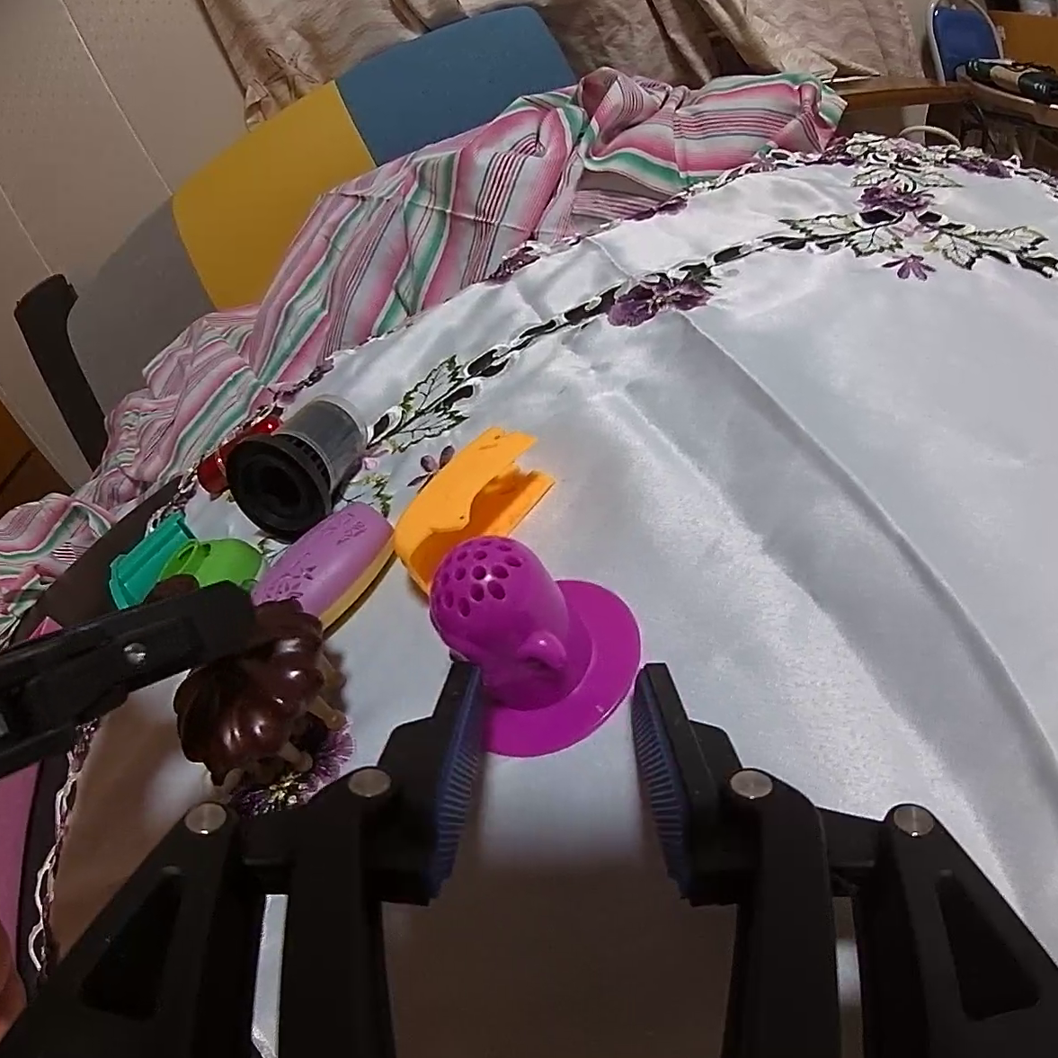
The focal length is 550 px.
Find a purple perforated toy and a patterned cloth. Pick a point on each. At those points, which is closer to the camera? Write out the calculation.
Purple perforated toy: at (552, 649), depth ≈ 12.5 cm
Patterned cloth: at (577, 158), depth ≈ 46.6 cm
Comparison: 12.5 < 46.6
Answer: purple perforated toy
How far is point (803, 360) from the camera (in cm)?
19.7
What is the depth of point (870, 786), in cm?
9.2
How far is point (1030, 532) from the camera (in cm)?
11.0
